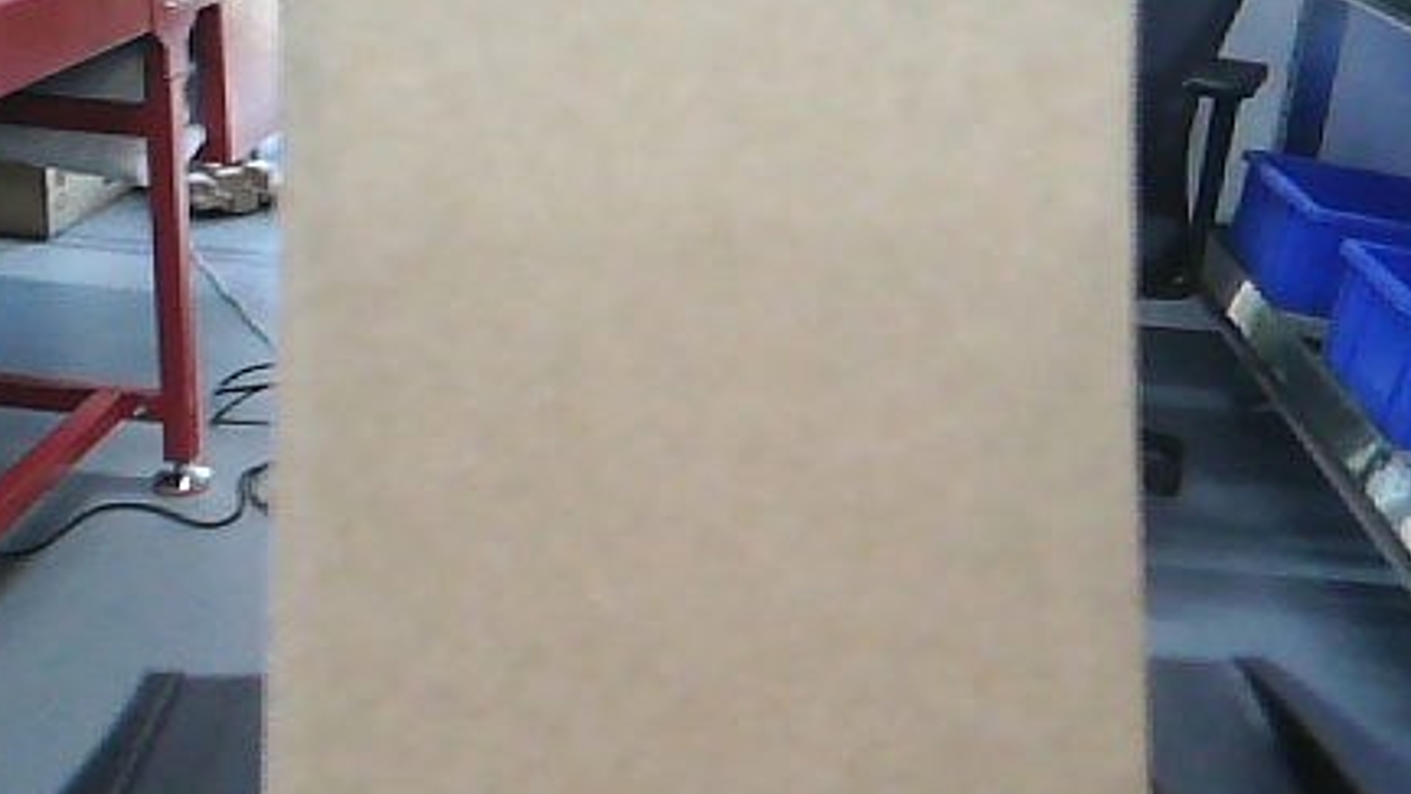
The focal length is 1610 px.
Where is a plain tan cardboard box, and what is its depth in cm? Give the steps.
Pixel: (710, 661)
Opposite edges: (292, 385), (1128, 385)
Apparent size = 1128 − 292 = 836 px
Actual size ≈ 4.3 cm
Depth = focal length × actual size / apparent size = 1610 × 4.3 / 836 = 8.3 cm
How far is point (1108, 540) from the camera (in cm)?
8.2
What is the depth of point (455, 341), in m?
0.082
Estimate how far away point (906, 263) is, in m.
0.082
